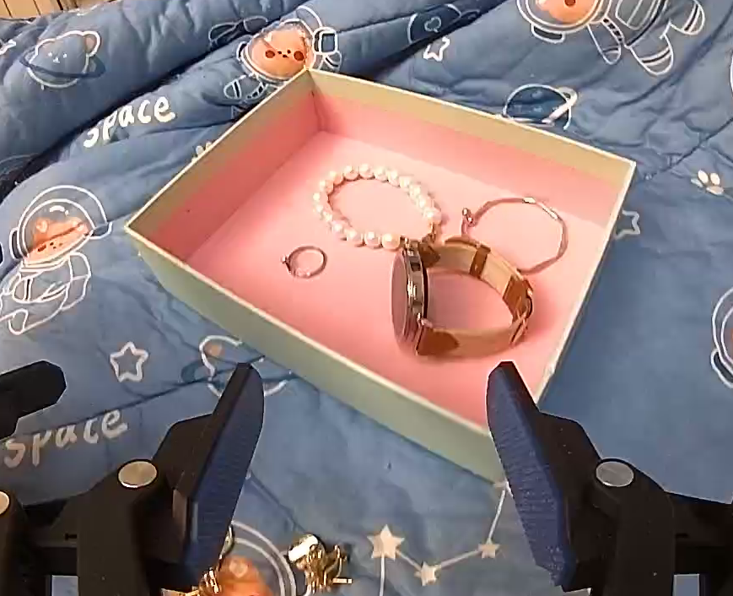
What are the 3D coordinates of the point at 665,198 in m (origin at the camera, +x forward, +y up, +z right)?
(0.257, 0.052, 0.171)

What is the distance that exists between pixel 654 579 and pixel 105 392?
0.805 feet

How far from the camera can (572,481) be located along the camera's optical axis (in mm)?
77

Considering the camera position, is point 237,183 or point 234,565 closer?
point 234,565

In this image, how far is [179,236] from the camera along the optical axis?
0.265 m

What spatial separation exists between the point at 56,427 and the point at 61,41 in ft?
0.840

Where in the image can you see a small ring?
(304, 262)

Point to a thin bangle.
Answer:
(511, 228)

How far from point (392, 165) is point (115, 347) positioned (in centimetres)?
18.9

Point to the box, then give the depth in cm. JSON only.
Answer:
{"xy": [374, 387], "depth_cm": 18.0}

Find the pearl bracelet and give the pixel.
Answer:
[374, 202]

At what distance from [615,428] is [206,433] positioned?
17.0 cm

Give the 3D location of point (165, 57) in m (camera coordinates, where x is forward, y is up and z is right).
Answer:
(0.318, 0.166, -0.143)

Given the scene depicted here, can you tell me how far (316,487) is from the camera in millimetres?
200

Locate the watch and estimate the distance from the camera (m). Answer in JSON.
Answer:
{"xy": [455, 301], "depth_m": 0.244}

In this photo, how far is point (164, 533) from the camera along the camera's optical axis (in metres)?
0.069

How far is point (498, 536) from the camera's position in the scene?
0.179 m

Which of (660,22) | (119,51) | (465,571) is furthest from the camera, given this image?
(119,51)

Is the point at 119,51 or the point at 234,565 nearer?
the point at 234,565

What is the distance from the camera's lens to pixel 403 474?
200 mm

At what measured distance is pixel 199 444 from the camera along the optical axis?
0.287 feet

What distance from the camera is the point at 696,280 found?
225mm
